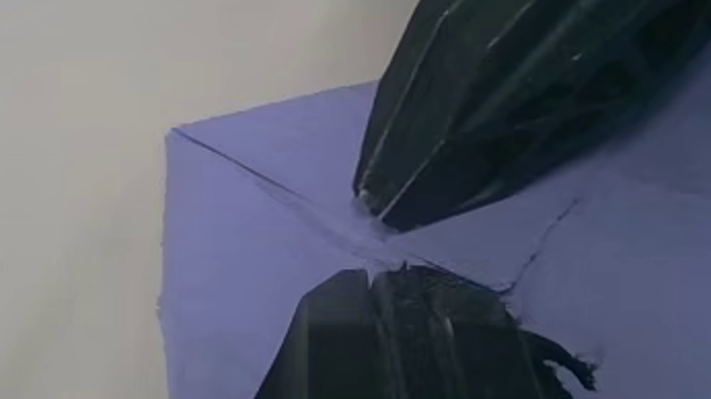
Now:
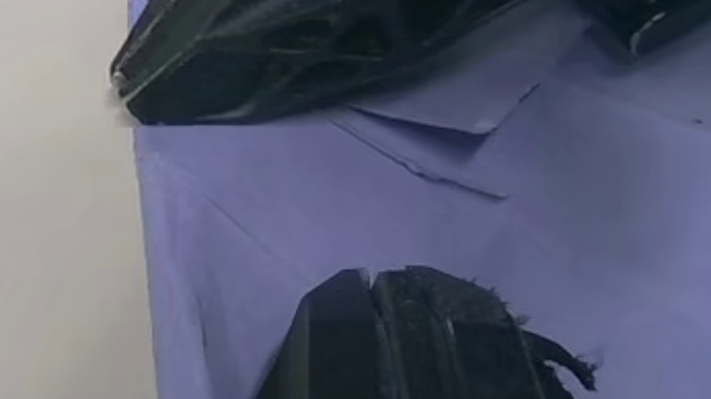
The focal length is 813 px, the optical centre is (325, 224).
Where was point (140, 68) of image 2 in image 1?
[386, 183]
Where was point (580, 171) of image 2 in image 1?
out of view
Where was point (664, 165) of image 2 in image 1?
out of view
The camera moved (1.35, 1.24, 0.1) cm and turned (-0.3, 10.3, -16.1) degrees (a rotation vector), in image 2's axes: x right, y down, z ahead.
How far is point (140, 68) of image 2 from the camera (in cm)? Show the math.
Same point in image 1: (386, 183)
Lens distortion: small
With the camera's turn undone = (386, 183) rotated by (0.3, -10.3, 16.1) degrees = (251, 177)
Shift in x = 251 − 140 = 111 px
Pixels from centre = 251 − 325 = -74 px
Depth = (focal length × move right − pixels from centre × move ahead) / shift = (813 × 1.35 − (-74) × 0.1) / 111 = (1097.55 − (-7.4)) / 111 = 1104.95 / 111 = 10.0 cm
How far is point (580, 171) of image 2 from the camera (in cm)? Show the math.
Same point in image 1: out of view, so can't triangulate
Depth by eye ≈ 11.1 cm
